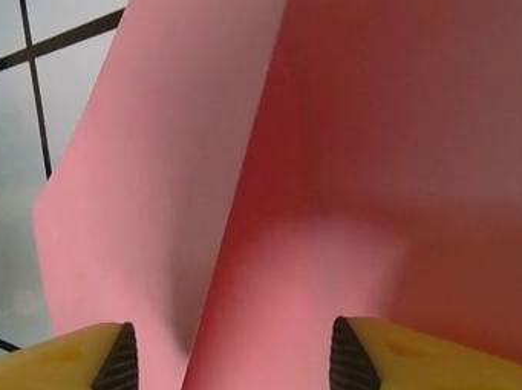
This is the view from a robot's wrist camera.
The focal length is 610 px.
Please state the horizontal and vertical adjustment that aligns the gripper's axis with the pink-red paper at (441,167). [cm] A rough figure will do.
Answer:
right: 3 centimetres, up: 3 centimetres
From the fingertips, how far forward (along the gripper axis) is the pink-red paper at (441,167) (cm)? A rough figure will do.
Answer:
~1 centimetre
